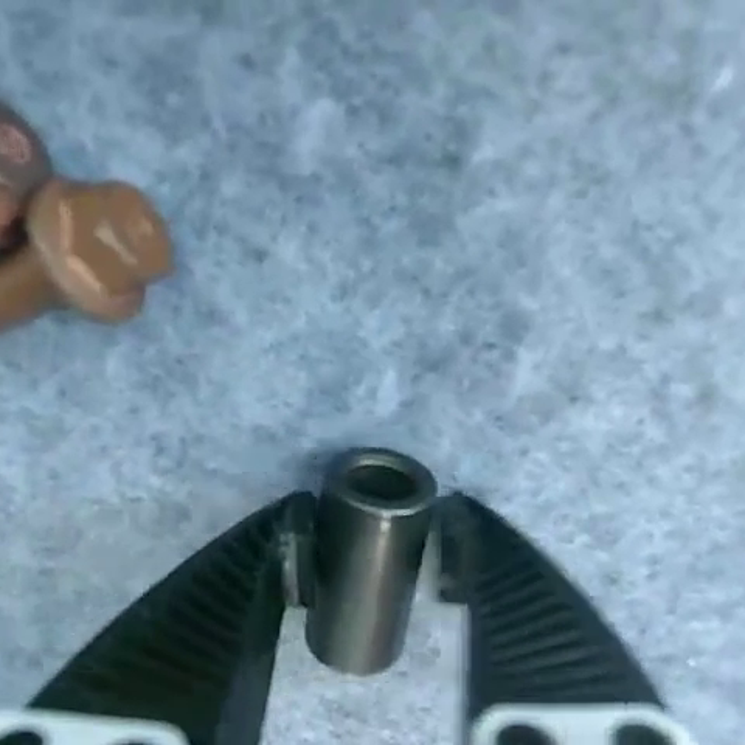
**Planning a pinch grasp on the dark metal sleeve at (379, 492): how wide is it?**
1.6 centimeters.

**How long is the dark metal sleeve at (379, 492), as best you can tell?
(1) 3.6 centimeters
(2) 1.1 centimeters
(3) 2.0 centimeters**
(1)

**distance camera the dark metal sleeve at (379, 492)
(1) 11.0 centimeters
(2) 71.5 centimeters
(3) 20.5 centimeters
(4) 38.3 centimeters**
(1)

